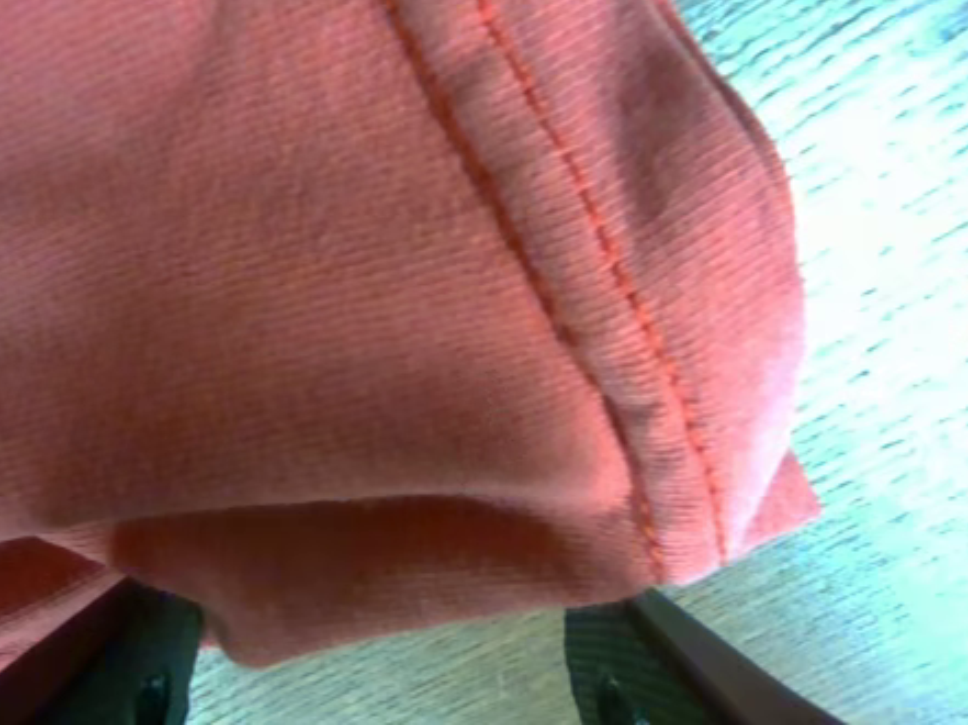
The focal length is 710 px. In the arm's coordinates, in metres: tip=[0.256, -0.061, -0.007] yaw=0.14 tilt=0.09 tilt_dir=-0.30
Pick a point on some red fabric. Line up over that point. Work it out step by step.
Red fabric: at (277, 394)
Where the gripper would land: (376, 566)
Error right in the picture ≈ -0.011 m
Error up in the picture ≈ 0.036 m
Picture right, in the arm's axes = (cos(yaw), sin(yaw)) = (cos(0.14), sin(0.14)) = (0.990, 0.140)
Picture up, in the arm's axes = (-sin(yaw), cos(yaw)) = (-0.140, 0.990)
Move = error right · picture right + error up · picture up = -0.011 · (0.990, 0.140) + 0.036 · (-0.140, 0.990) = (-0.016, 0.034) m
Goal = tip + move = (0.256, -0.061) + (-0.016, 0.034) = (0.240, -0.027) m
Length of the move = √((-0.016)² + 0.034²) = 0.038 m
Already lined up (within 0.02 m)? 0.038 ≥ 0.02, so no
